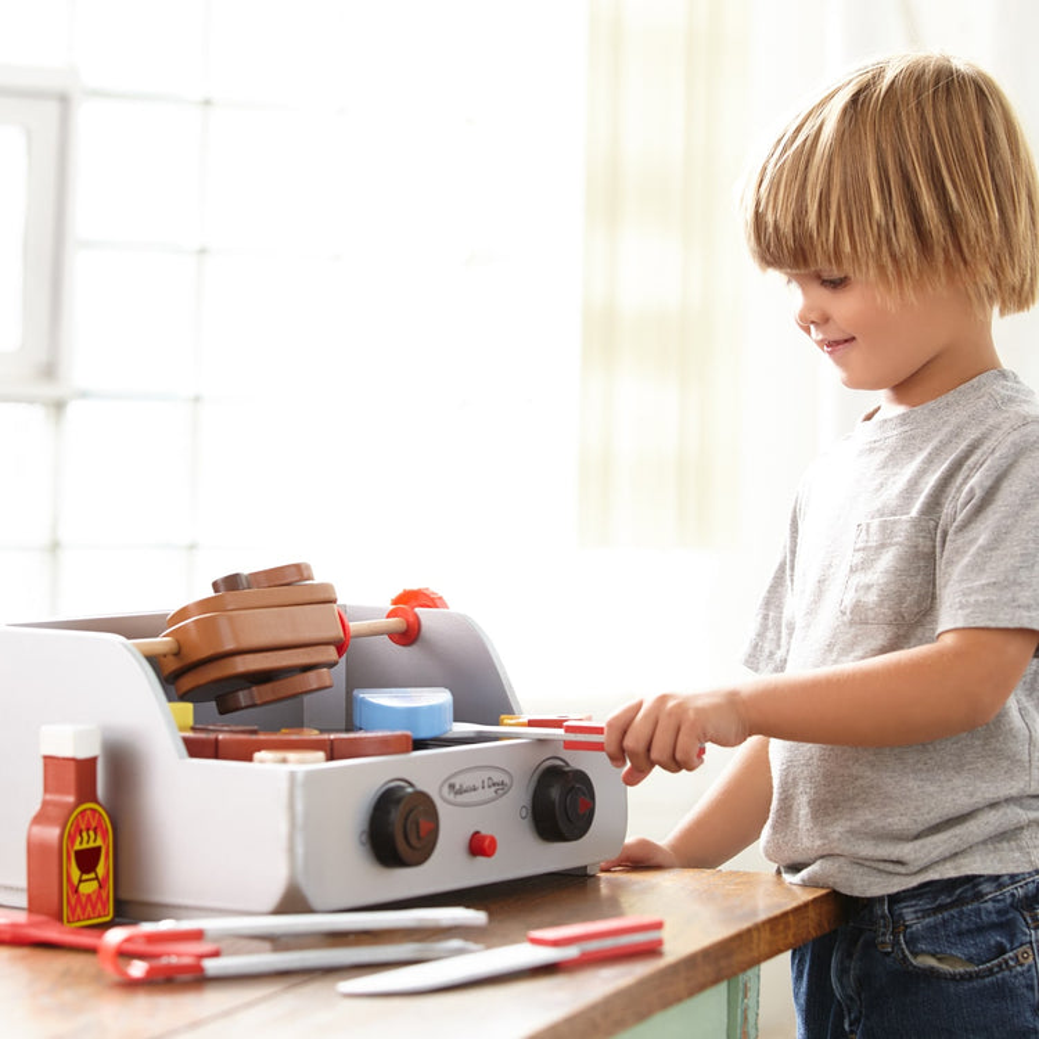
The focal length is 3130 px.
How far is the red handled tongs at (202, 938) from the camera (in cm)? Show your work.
Opposite edges: (96, 950), (484, 926)
Actual size across the line of sight ≈ 19.9 cm
Size in pixels = √((484 − 96)² + (950 − 926)²) = 389 px
Depth = focal length × actual size / size in pixels = 3130 × 19.9 / 389 = 160.1 cm
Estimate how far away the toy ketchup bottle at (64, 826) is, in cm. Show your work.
Opposite edges: (70, 725), (69, 926)
Actual size across the line of sight ≈ 10.8 cm
Size in pixels = √((70 − 69)² + (926 − 725)²) = 201 px
Depth = focal length × actual size / size in pixels = 3130 × 10.8 / 201 = 168.2 cm
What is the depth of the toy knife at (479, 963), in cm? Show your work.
Opposite edges: (338, 986), (663, 930)
Actual size across the line of sight ≈ 16.8 cm
Size in pixels = √((663 − 338)² + (986 − 930)²) = 330 px
Depth = focal length × actual size / size in pixels = 3130 × 16.8 / 330 = 159.3 cm
